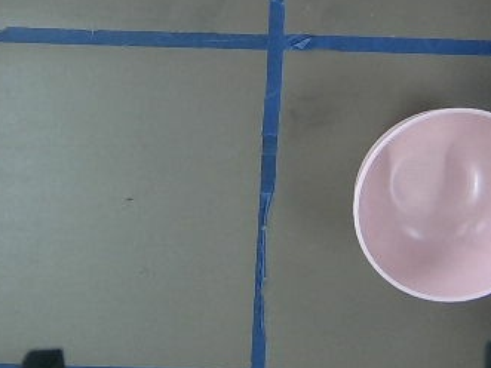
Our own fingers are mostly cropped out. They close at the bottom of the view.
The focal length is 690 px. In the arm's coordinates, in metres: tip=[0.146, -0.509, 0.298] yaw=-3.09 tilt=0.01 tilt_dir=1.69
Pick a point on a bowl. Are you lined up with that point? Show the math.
Bowl: at (456, 186)
Spot straight below the gripper: (241, 148)
Error right in the image ~ 0.142 m
Error up in the image ~ -0.027 m
Image right, in the arm's axes = (cos(yaw), sin(yaw)) = (cos(-3.09), sin(-3.09)) = (-0.999, -0.052)
Image up, in the arm's axes = (-sin(yaw), cos(yaw)) = (0.052, -0.999)
Move = error right * image right + error up * image up = 0.142 * (-0.999, -0.052) + (-0.027) * (0.052, -0.999) = (-0.143, 0.020) m
Target = tip + move = (0.146, -0.509) + (-0.143, 0.020) = (0.003, -0.489) m
Distance to move = sqrt((-0.143)**2 + 0.020**2) = 0.144 m
Lined up (within 0.02 m)? 0.144 >= 0.02, so no
